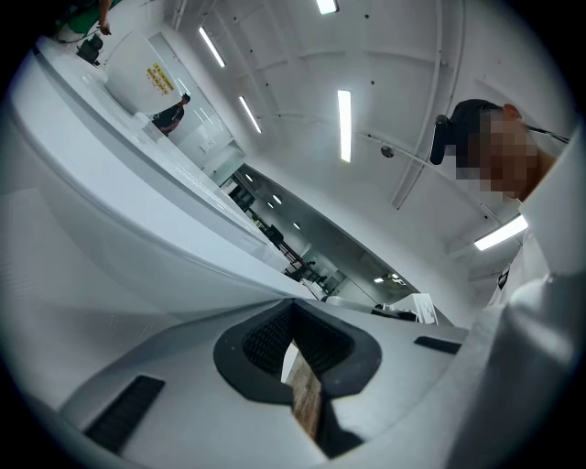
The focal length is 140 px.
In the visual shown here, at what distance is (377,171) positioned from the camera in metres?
2.66

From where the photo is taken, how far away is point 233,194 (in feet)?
11.29

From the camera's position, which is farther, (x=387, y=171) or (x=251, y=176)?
(x=251, y=176)

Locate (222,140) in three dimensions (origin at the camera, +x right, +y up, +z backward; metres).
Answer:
(-2.434, 3.147, -3.971)

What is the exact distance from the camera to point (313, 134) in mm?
3252

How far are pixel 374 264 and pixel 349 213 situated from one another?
231.9 centimetres

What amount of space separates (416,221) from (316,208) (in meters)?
2.45

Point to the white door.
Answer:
[137, 201]

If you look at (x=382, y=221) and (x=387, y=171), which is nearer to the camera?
(x=387, y=171)

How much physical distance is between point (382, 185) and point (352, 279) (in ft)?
10.37

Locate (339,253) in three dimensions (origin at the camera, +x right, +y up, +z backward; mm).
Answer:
(1600, -748, -4571)

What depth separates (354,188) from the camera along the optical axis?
3.26 m

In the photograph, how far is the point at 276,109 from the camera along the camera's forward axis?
3.49 metres

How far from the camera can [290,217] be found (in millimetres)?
5155

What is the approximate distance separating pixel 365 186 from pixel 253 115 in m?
3.71

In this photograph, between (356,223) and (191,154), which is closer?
(356,223)

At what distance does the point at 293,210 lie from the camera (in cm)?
515.2

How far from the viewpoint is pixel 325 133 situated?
2.95m
